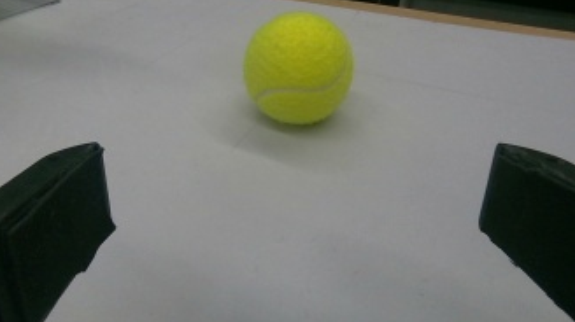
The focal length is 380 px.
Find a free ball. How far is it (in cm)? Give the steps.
Position in the image: (298, 67)
Edge pixels: (298, 11), (298, 125)
Apparent size = 125 − 11 = 114 px
True size ≈ 6.4 cm
Depth = focal length × true size ÷ apparent size = 380 × 6.4 ÷ 114 = 21.3 cm
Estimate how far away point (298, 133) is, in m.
0.237
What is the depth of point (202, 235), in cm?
17.3
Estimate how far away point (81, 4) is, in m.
0.432
